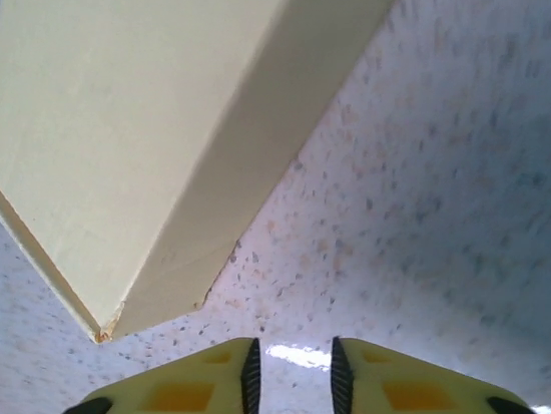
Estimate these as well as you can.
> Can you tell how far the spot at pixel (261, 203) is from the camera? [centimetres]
13.5
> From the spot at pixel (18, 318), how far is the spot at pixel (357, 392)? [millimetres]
237
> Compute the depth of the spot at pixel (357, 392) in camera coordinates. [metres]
0.068
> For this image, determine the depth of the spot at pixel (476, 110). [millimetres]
99
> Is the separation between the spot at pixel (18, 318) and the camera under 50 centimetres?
yes
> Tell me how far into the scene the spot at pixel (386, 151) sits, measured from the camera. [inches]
4.4
